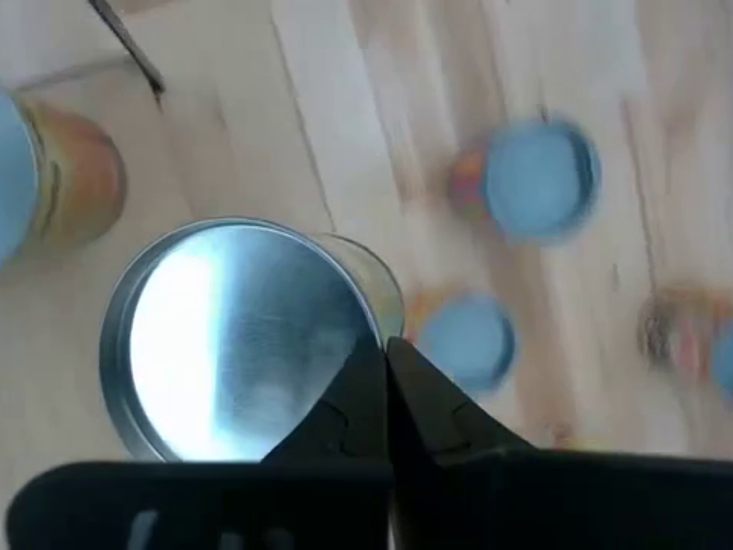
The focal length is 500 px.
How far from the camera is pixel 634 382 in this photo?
14.54 inches

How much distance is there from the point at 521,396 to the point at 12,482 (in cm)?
32.6

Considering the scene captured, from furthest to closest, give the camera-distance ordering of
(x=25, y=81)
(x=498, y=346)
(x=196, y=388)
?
(x=498, y=346)
(x=25, y=81)
(x=196, y=388)

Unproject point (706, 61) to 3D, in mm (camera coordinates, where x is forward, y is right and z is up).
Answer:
(347, 225, 142)

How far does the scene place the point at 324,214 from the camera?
0.976 feet

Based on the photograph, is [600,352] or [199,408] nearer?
[199,408]

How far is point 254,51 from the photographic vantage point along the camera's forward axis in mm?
275

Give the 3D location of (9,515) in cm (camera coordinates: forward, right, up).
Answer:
(3.2, -2.5, -1.7)

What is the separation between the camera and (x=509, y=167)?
26.5cm

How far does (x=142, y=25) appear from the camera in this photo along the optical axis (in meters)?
0.259

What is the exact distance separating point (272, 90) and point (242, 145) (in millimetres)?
36

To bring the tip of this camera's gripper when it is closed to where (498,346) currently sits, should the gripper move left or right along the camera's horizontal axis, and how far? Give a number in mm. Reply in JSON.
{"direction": "right", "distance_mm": 80}

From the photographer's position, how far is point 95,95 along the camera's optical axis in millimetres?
257

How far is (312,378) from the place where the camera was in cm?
11.9

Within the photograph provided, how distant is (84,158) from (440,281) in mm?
214

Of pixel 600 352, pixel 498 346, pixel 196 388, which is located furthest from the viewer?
pixel 600 352

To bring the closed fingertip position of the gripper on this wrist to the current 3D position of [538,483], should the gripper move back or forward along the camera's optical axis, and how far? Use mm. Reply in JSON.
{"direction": "back", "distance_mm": 69}

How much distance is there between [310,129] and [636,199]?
0.225m

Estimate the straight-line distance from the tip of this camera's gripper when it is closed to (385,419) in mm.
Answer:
40

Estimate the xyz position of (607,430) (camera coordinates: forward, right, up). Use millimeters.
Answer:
(369, 172, -112)

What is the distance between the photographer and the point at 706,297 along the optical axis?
37.3cm

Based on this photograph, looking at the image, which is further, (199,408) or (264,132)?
(264,132)

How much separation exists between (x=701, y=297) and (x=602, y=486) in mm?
404

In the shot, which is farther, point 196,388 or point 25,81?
point 25,81

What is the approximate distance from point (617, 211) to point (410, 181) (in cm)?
14.8

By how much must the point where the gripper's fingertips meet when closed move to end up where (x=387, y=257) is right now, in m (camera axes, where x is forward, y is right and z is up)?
(0.202, 0.011, 0.030)

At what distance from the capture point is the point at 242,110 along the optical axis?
0.278m
